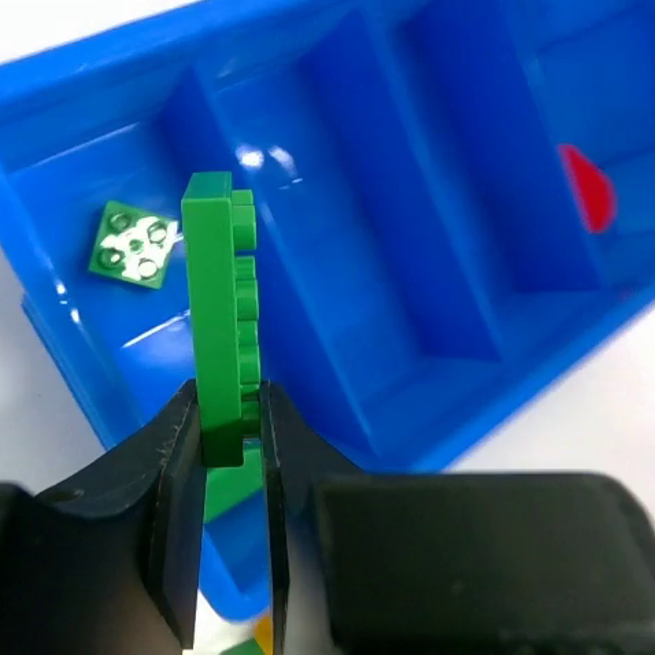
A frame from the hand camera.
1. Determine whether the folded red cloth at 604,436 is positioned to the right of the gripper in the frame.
This photo doesn't show any folded red cloth.
2. How much space is there between your fingertips and the small green lego at 133,244? Reply in plain English.
The small green lego at 133,244 is 116 millimetres away.
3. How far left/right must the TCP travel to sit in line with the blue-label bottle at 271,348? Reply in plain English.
I don't see any blue-label bottle in this image.
4. Check whether the camera can see a flat green lego.
Yes
5. lateral offset of the blue tray at 22,93 from the gripper fingers? Reply in plain English.
Something like 64 millimetres to the left.
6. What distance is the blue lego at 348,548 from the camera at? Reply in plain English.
I don't see any blue lego in this image.
